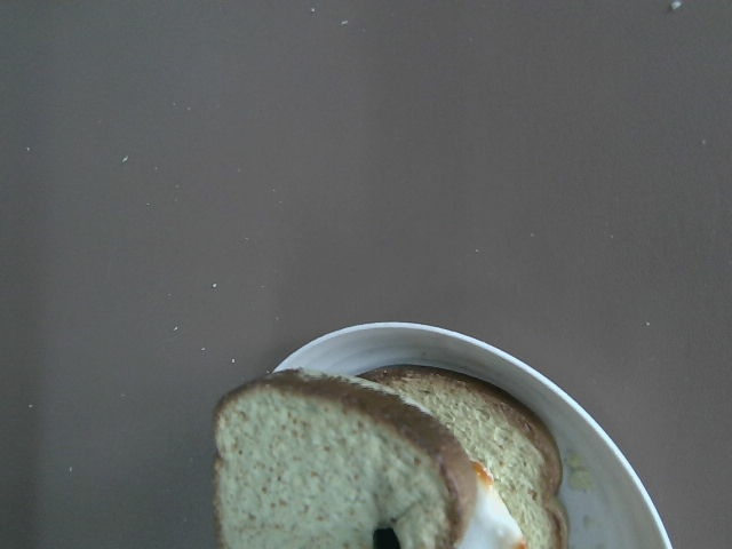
Between the spot at pixel (317, 181) and the spot at pixel (682, 410), the one closer to the camera is the spot at pixel (682, 410).
Along the camera's viewing axis, the spot at pixel (685, 112) is 19 cm out.
The estimated depth of the spot at pixel (312, 294) from the camera is 27 cm.
Taking depth into account, the spot at pixel (578, 60) and the spot at pixel (682, 410) are 14 cm apart.
A straight line from the spot at pixel (317, 181) to the spot at pixel (685, 112) would be 16 cm long.
